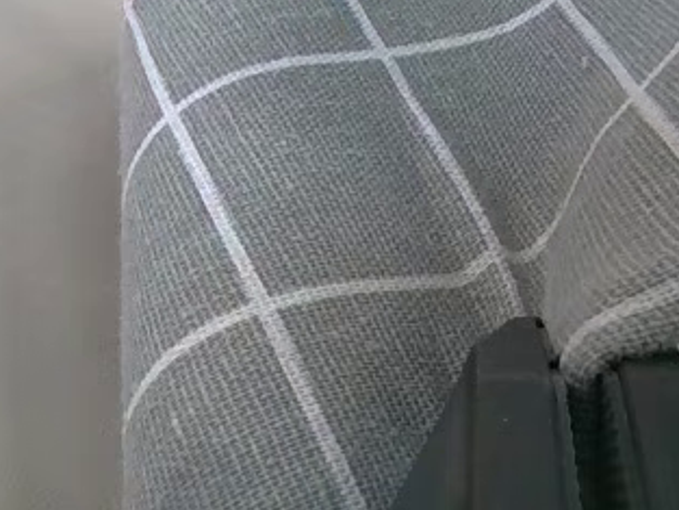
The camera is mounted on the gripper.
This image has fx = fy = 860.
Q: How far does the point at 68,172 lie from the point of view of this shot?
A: 0.152 metres.
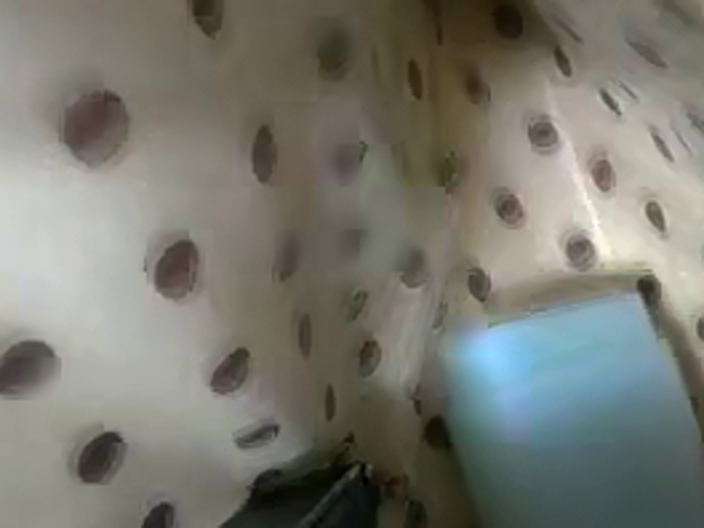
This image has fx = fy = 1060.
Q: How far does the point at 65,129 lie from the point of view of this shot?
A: 0.070 metres.
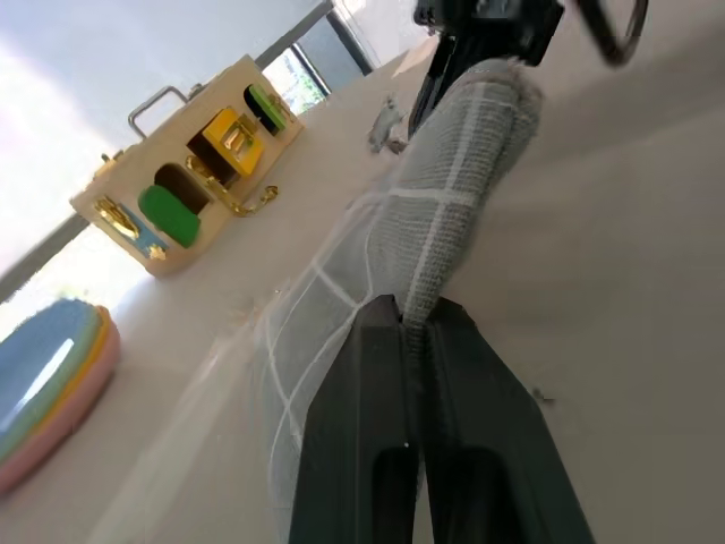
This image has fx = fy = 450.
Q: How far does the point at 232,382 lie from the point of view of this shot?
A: 0.272 metres.
